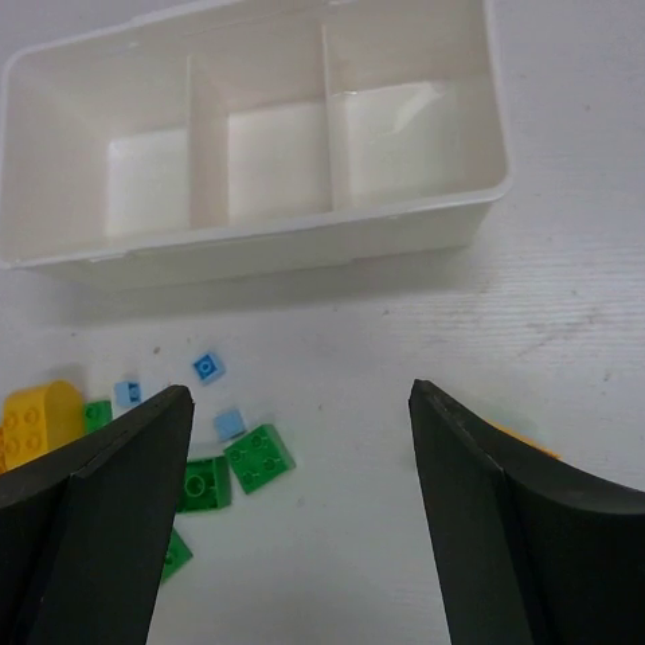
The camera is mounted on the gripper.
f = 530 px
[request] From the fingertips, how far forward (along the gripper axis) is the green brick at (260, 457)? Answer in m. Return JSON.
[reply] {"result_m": 0.065}
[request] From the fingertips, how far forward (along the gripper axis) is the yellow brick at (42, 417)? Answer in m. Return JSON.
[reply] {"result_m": 0.088}
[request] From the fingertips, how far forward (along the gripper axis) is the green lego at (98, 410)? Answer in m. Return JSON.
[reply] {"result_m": 0.109}
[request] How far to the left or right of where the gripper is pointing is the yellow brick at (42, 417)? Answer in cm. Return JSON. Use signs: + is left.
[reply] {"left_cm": 16.7}
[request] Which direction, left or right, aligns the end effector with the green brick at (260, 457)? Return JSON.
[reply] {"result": "left"}
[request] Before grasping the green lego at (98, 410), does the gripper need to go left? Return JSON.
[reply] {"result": true}
